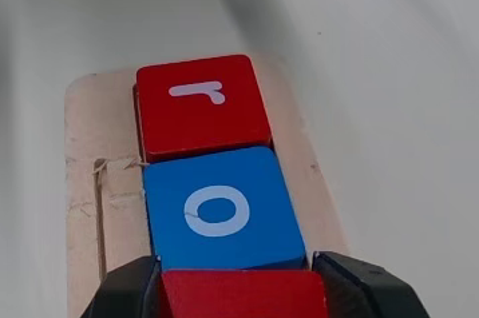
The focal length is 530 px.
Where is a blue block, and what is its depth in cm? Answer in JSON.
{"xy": [221, 213], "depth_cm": 11.6}
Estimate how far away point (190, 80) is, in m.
0.14
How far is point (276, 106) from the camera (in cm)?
13.8
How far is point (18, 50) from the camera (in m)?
0.16
